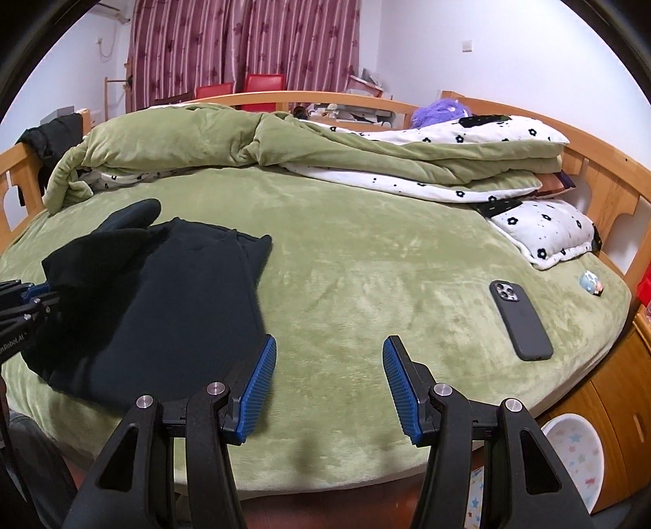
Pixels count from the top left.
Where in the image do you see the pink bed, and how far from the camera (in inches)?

I can't see the pink bed here.

Find the bed. Give the pixel, then the depth in inches.

366,261, 14 in

Please report the distance between the lens and point 385,250. I need it in inches.

15 in.

Depth reading at the dark phone in inches?

11 in.

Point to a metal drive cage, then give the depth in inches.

I can't find the metal drive cage in this picture.

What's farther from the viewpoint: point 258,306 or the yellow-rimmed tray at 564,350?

The camera can't see the yellow-rimmed tray from here.

Compute the depth of the green quilt at 212,138 in camera coordinates. I need it in inches.

25 in.

